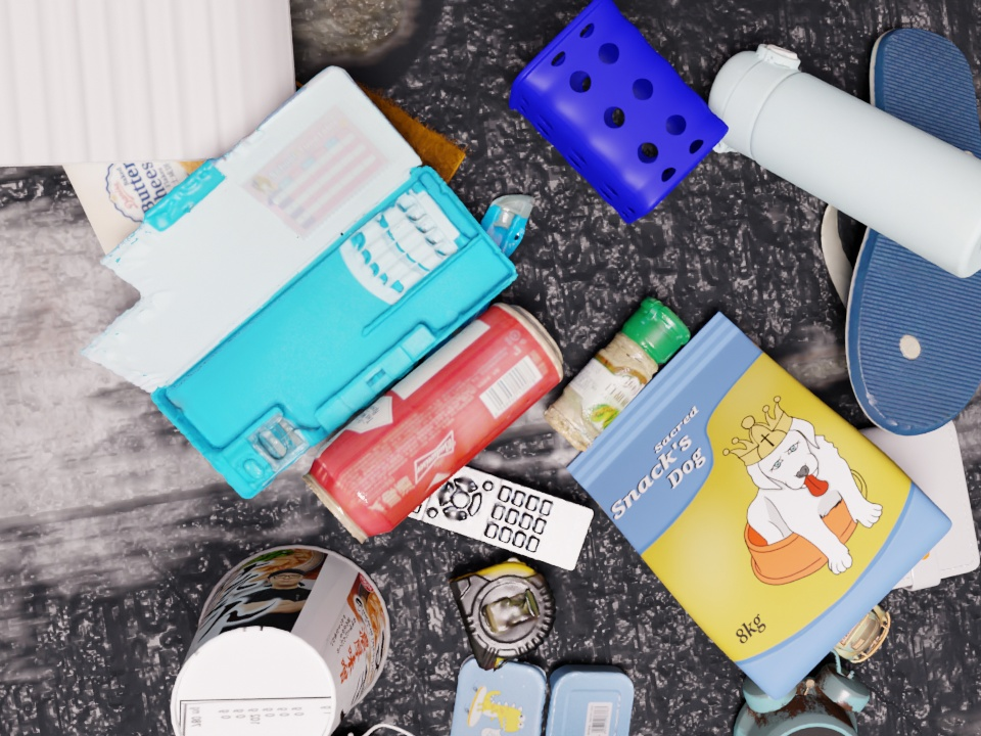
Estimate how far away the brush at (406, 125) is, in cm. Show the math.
Opposite edges: (357, 84), (457, 168)
Actual size across the view ≈ 8.6 cm
Size in the image = √((457 − 357)² + (168 − 84)²) = 131 px
Focal length ≈ 940 px
Depth = focal length × actual size ÷ size in the image = 940 × 8.6 ÷ 131 = 61.7 cm
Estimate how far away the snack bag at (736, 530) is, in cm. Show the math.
Opposite edges: (641, 390), (868, 613)
Actual size across the view ≈ 20.8 cm
Size in the image = √((868 − 641)² + (613 − 390)²) = 318 px
Depth = focal length × actual size ÷ size in the image = 940 × 20.8 ÷ 318 = 61.5 cm
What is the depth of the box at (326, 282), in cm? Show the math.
Opposite edges: (156, 406), (434, 169)
Actual size across the view ≈ 22.5 cm
Size in the image = √((434 − 156)² + (406 − 169)²) = 365 px
Depth = focal length × actual size ÷ size in the image = 940 × 22.5 ÷ 365 = 57.9 cm
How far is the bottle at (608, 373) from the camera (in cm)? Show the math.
Opposite edges: (673, 311), (558, 433)
Actual size across the view ≈ 11.3 cm
Size in the image = √((673 − 558)² + (433 − 311)²) = 168 px
Depth = focal length × actual size ÷ size in the image = 940 × 11.3 ÷ 168 = 63.2 cm
